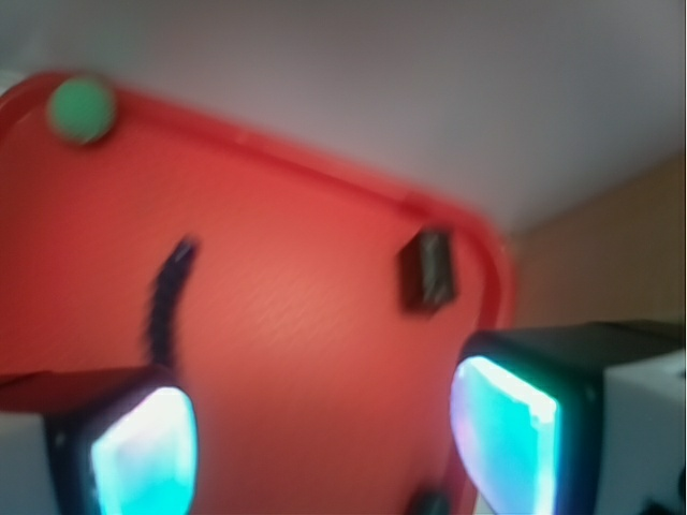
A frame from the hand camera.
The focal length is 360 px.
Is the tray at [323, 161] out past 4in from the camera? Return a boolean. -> true
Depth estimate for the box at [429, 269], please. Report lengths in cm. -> 23.6cm
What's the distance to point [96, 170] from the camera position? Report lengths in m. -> 0.242m
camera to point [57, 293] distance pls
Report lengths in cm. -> 22.2cm
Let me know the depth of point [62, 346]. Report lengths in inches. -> 8.5in
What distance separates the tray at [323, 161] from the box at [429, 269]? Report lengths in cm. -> 11.1cm
